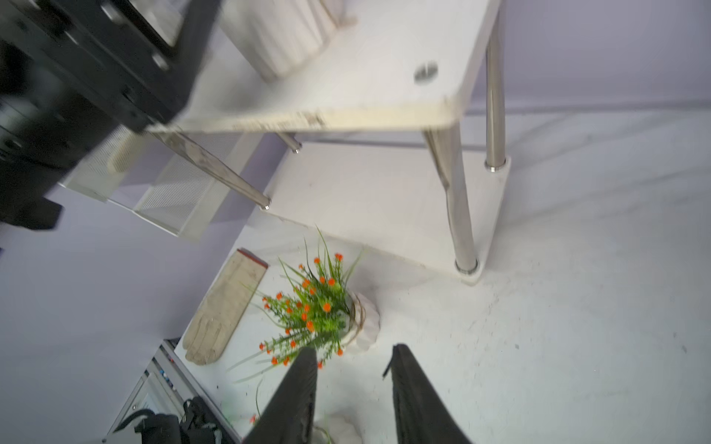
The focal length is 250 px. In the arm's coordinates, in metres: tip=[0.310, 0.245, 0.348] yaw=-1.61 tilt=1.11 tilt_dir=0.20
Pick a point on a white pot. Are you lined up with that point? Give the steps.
White pot: pixel (280, 33)
Where the gripper would land if it went straight down: (457, 387)
Gap right in the picture ≈ -0.040 m
Gap up in the picture ≈ 0.198 m
Picture right, in the arm's axes = (cos(yaw), sin(yaw)) = (cos(-1.61), sin(-1.61)) = (-0.039, -0.999)
Picture up, in the arm's axes = (-sin(yaw), cos(yaw)) = (0.999, -0.039)
Move = gap right × picture right + gap up × picture up = -0.040 × (-0.039, -0.999) + 0.198 × (0.999, -0.039) = (0.199, 0.032) m
Target = tip + move = (0.310, 0.245) + (0.199, 0.032) = (0.509, 0.277) m
Length of the move = √(0.199² + 0.032²) = 0.202 m
Lined up (within 0.02 m)? 0.202 ≥ 0.02, so no
